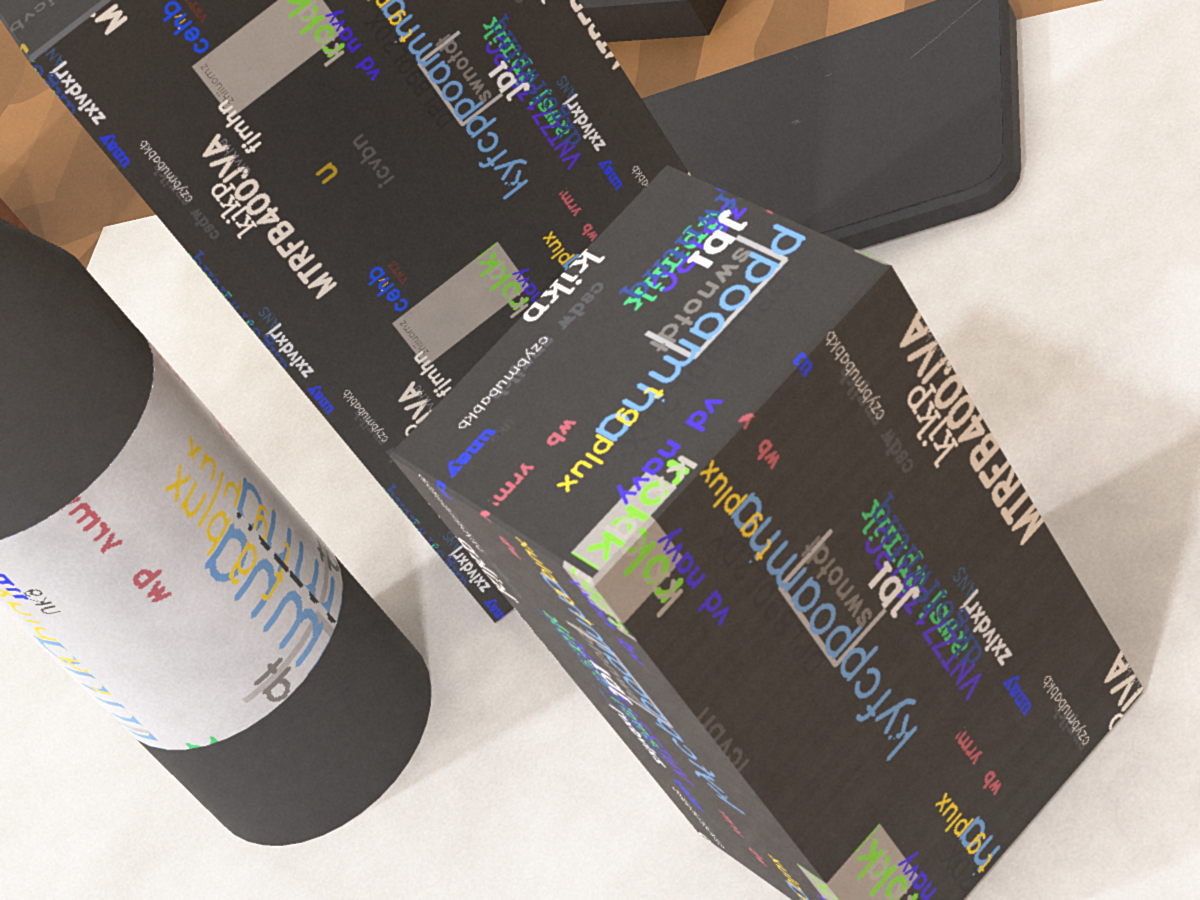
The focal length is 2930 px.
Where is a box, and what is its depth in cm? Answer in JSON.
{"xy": [777, 549], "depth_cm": 49.9}
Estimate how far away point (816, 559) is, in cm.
50.6
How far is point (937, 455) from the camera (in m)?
0.52
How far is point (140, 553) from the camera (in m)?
0.59
